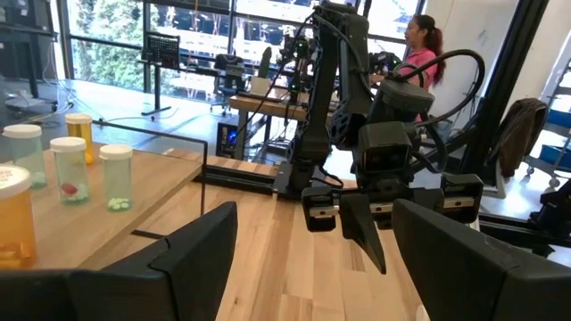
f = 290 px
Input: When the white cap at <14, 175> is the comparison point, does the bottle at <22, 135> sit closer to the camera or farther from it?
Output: farther
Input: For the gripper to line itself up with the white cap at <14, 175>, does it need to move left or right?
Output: left
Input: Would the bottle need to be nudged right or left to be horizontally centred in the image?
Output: right
